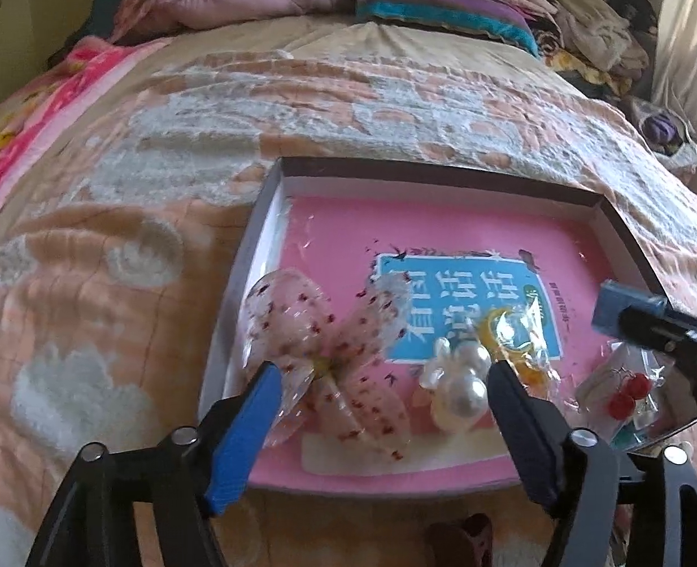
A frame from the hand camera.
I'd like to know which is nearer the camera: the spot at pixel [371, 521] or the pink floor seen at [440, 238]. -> the spot at pixel [371, 521]
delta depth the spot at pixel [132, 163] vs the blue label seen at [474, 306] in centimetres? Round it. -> 10 cm
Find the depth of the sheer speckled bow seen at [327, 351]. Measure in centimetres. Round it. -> 17 cm
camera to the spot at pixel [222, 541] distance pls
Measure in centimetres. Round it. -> 13 cm
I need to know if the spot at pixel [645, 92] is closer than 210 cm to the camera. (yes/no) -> yes
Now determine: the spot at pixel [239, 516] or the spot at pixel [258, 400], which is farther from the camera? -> the spot at pixel [239, 516]
